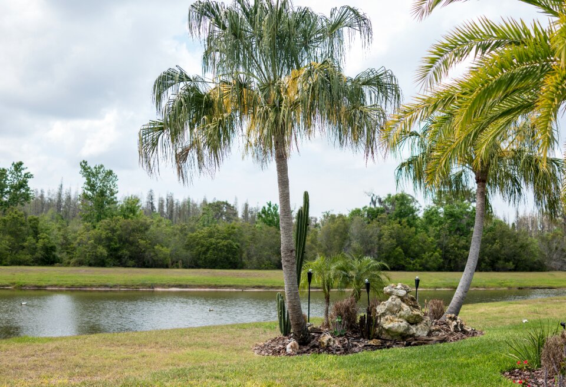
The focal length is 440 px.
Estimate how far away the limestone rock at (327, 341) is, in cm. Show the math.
Edges: (318, 341), (335, 341)
True size ~ 36.0 cm
Size in pixels = 335 - 318 = 17 px
Distance from the camera = focal length * true size / size in pixels = 440 * 36.0 / 17 = 931.8 cm
